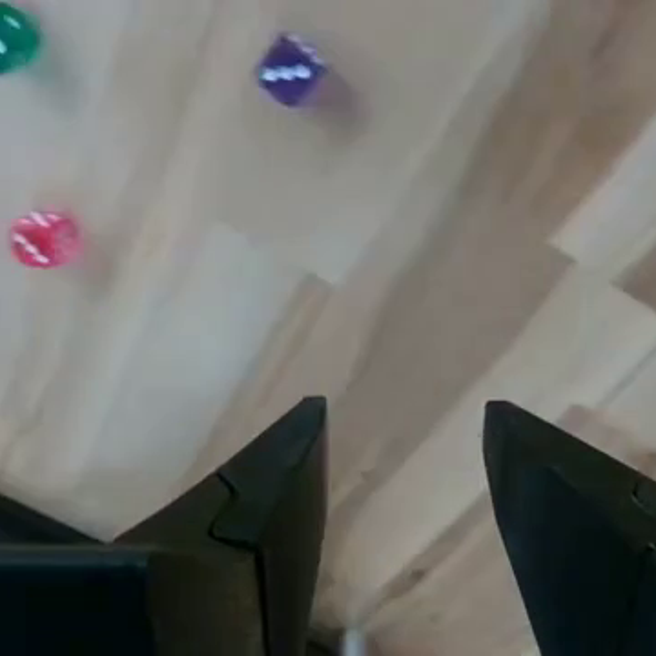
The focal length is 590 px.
> With sorted(objs, key=lambda o: o.x), would the green die located at (0,39) appear after or before a detection at the image's centre column? Answer in JSON.
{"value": "before"}
> Turned upside down, would this picture show the green die located at (0,39) on the gripper's left? Answer in JSON.
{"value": "no"}
